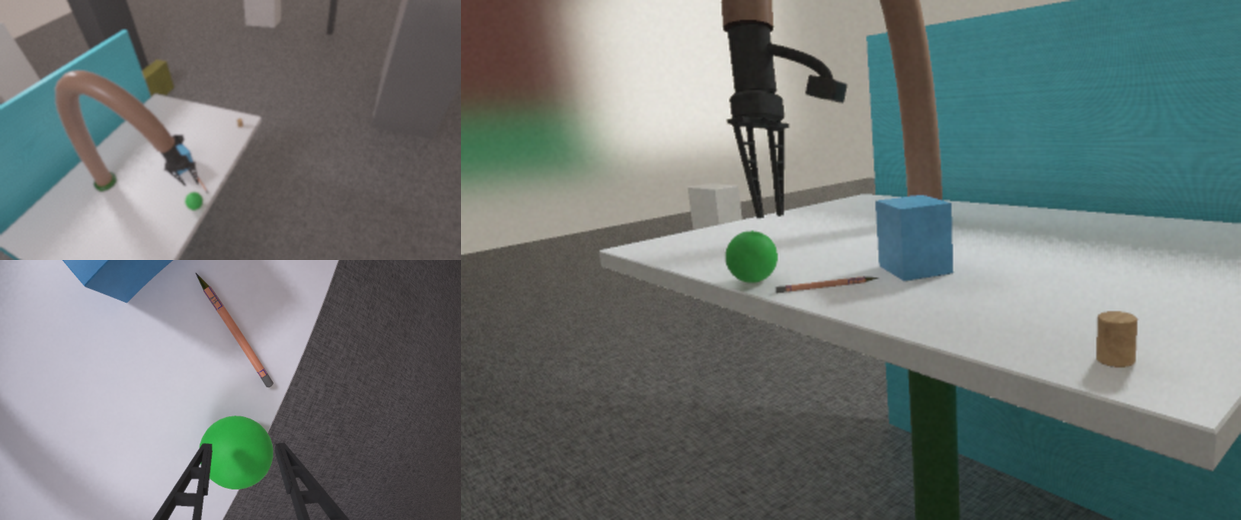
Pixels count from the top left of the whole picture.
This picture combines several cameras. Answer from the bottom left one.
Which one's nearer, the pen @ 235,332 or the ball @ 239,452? The ball
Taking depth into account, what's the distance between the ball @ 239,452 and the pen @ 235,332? Approx. 10.4cm
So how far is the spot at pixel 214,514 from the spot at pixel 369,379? Approx. 99.7cm
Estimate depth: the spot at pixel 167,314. Approx. 20.2cm
